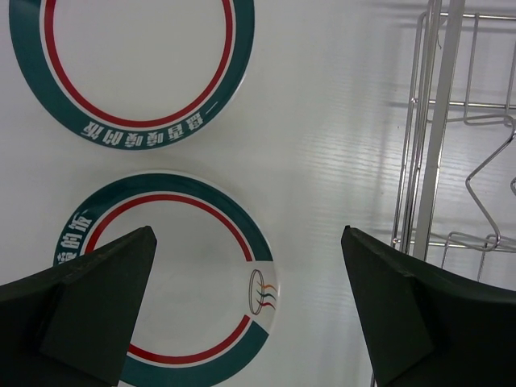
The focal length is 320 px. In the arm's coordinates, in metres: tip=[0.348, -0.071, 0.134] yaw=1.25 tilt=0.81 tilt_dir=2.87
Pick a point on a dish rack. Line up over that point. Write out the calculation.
Dish rack: pixel (493, 242)
Where the gripper would land: (260, 205)
Gap right in the picture: about 0.200 m
Gap up in the picture: about -0.033 m
Picture right, in the arm's axes = (cos(yaw), sin(yaw)) = (cos(1.25), sin(1.25)) = (0.315, 0.949)
Picture up, in the arm's axes = (-sin(yaw), cos(yaw)) = (-0.949, 0.315)
Move = gap right * picture right + gap up * picture up = 0.200 * (0.315, 0.949) + (-0.033) * (-0.949, 0.315) = (0.094, 0.179) m
Target = tip + move = (0.348, -0.071) + (0.094, 0.179) = (0.442, 0.108) m
Distance to move = sqrt(0.094^2 + 0.179^2) = 0.202 m
Lined up to begin with (within 0.02 m)? 0.202 >= 0.02, so no
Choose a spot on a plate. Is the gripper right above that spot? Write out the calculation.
Plate: pixel (133, 74)
Where the gripper would land: (260, 205)
Gap right in the picture: about -0.106 m
Gap up in the picture: about 0.114 m
Picture right, in the arm's axes = (cos(yaw), sin(yaw)) = (cos(1.25), sin(1.25)) = (0.315, 0.949)
Picture up, in the arm's axes = (-sin(yaw), cos(yaw)) = (-0.949, 0.315)
Move = gap right * picture right + gap up * picture up = -0.106 * (0.315, 0.949) + 0.114 * (-0.949, 0.315) = (-0.142, -0.065) m
Target = tip + move = (0.348, -0.071) + (-0.142, -0.065) = (0.206, -0.136) m
Distance to move = sqrt((-0.142)^2 + (-0.065)^2) = 0.156 m
Lined up (within 0.02 m)? 0.156 >= 0.02, so no
